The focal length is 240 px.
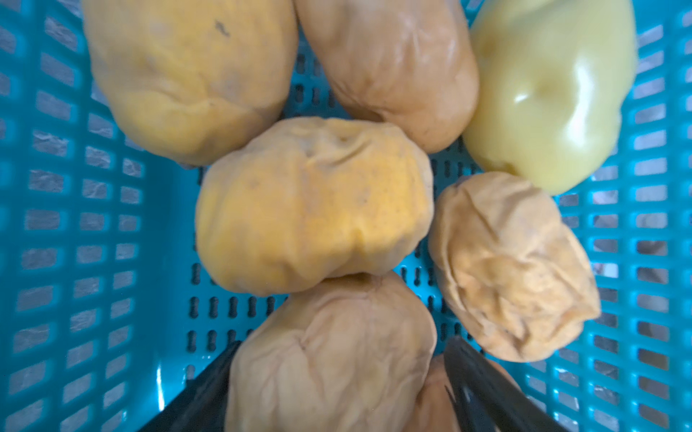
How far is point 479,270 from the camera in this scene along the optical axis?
0.328 ft

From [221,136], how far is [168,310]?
8.5 cm

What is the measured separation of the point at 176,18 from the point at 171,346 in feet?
0.41

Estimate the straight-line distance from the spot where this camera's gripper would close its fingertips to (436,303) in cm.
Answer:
7.1

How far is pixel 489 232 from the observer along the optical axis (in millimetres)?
95

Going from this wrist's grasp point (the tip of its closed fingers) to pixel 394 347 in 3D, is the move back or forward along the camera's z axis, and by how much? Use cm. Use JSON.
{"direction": "back", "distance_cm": 2.0}

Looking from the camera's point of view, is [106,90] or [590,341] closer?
[106,90]

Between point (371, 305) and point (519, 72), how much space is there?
10.1cm

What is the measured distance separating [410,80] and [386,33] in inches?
0.63

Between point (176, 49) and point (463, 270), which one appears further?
point (463, 270)

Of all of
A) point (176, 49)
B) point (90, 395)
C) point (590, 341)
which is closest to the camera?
point (176, 49)

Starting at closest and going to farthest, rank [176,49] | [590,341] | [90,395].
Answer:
[176,49]
[90,395]
[590,341]

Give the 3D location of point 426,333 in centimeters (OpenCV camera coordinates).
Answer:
(2.8, 3.7, 8.3)

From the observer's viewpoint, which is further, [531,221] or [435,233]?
[435,233]

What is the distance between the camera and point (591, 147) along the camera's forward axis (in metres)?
0.10

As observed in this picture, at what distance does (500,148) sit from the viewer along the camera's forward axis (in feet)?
0.36

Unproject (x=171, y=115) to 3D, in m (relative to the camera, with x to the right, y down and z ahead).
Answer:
(-0.052, -0.029, 0.073)

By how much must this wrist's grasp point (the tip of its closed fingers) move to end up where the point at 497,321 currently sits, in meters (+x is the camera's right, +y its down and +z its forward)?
(0.066, -0.009, 0.009)

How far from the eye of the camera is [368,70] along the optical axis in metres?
0.08

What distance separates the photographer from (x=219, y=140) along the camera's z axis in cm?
8.4

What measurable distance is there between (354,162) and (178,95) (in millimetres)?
55

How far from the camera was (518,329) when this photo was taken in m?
0.10

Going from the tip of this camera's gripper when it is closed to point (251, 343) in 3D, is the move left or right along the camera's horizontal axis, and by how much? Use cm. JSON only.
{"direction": "left", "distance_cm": 2.8}

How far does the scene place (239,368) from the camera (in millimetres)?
68

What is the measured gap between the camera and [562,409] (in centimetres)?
12.3

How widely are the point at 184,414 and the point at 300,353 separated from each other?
3.2cm

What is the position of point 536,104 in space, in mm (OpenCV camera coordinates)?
(76, -42, 96)
